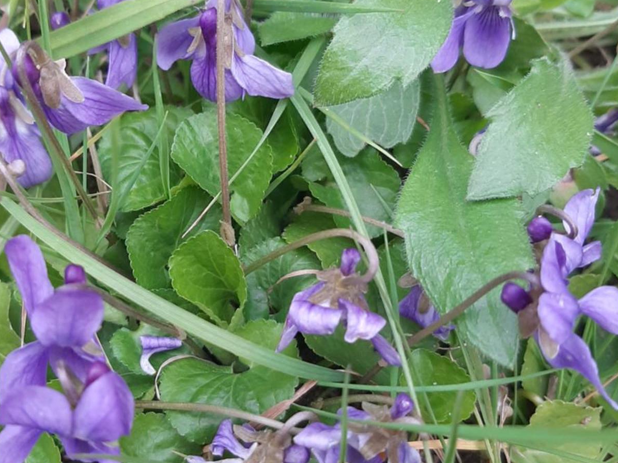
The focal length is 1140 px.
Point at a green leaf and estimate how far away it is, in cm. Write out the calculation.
Pixel: (461, 238)
Opposite edges: (438, 83), (500, 362)
Apparent size = sqrt((500 - 438)^2 + (362 - 83)^2) = 286 px
Actual size ≈ 3.6 cm
Distance = focal length * actual size / apparent size = 1140 * 3.6 / 286 = 14.3 cm
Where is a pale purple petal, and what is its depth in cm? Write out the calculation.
Pixel: (90, 106)
Opposite edges: (46, 117), (142, 103)
Apparent size = sqrt((142 - 46)^2 + (117 - 103)^2) = 97 px
Actual size ≈ 1.2 cm
Distance = focal length * actual size / apparent size = 1140 * 1.2 / 97 = 14.1 cm
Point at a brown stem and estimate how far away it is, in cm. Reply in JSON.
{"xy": [222, 110], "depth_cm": 13.9}
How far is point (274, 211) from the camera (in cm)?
16.1
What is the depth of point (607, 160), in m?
0.170
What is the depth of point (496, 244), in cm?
14.2
